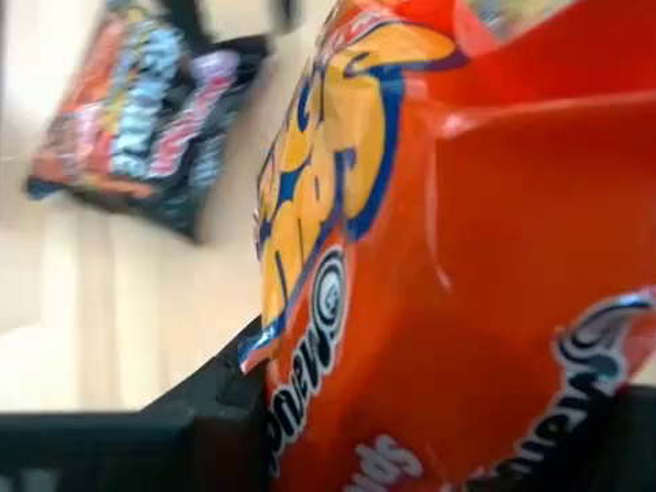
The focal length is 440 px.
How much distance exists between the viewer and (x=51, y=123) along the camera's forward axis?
24.5cm

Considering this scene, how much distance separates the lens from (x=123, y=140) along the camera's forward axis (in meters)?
0.231

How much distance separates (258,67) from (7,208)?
190 millimetres

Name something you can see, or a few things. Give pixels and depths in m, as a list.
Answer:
- red-orange Maruchan packet [481,234]: 0.054 m

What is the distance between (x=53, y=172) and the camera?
9.44 inches

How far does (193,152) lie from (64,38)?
196 mm

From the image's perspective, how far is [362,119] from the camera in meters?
0.064

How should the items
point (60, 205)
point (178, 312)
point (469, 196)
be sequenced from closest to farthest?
point (469, 196), point (178, 312), point (60, 205)

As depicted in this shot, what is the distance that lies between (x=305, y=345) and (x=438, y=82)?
4.2 cm

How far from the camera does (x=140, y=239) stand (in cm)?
24.7

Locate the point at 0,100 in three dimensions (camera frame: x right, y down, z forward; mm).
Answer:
(-249, -111, 319)

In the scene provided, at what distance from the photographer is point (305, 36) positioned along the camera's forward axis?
0.901 ft

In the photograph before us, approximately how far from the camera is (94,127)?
23.4 cm

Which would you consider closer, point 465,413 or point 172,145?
point 465,413

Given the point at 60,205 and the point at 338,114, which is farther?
the point at 60,205

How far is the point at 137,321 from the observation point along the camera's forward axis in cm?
23.0

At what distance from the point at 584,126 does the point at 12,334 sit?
0.958 ft

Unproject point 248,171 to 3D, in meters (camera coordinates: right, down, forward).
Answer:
(-0.045, -0.042, 0.248)
